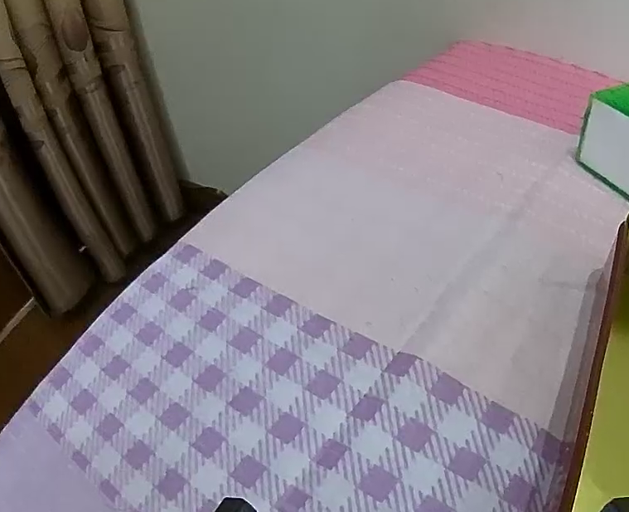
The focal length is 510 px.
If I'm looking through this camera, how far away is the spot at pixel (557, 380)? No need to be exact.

21 cm

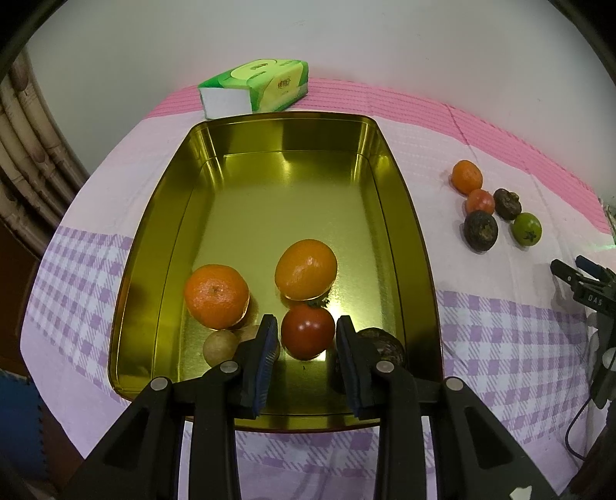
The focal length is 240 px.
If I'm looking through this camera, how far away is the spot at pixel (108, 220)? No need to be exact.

19 cm

